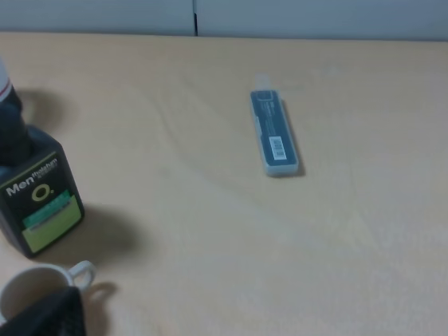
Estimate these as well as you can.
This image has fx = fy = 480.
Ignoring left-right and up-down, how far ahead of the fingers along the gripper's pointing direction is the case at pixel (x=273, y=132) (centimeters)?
40.5
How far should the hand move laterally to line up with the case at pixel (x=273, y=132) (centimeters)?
right: 2.8
